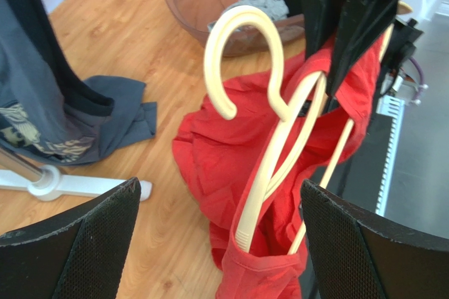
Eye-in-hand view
Operator check: the grey cloth near (9, 101) left or right of TCP?
A. right
B. left

B.

tcp to the grey cloth near (9, 101) along the approach axis, how far
A. 34.8 centimeters
B. 68.1 centimeters
C. 17.7 centimeters
D. 9.0 centimeters

C.

